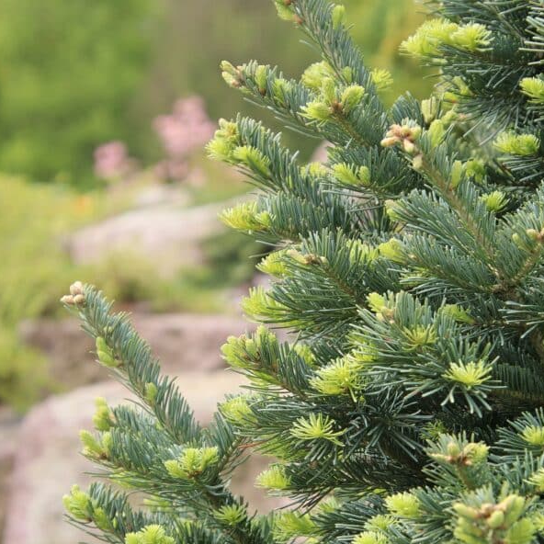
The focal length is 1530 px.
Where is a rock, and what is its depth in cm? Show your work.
Location: (156, 329)
Opposite edges: (24, 342), (253, 327)
Apparent size = √((253 − 24)² + (342 − 327)²) = 229 px
Actual size ≈ 54.9 cm
Distance from the camera = focal length × actual size ÷ apparent size = 1530 × 54.9 ÷ 229 = 366.8 cm
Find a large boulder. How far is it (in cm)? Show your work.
Location: (150, 235)
Opposite edges: (66, 246), (223, 227)
Apparent size = √((223 − 66)² + (246 − 227)²) = 158 px
Actual size ≈ 47.9 cm
Distance from the camera = focal length × actual size ÷ apparent size = 1530 × 47.9 ÷ 158 = 463.8 cm
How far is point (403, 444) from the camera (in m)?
2.182
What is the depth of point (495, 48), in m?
2.222
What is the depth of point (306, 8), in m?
2.229
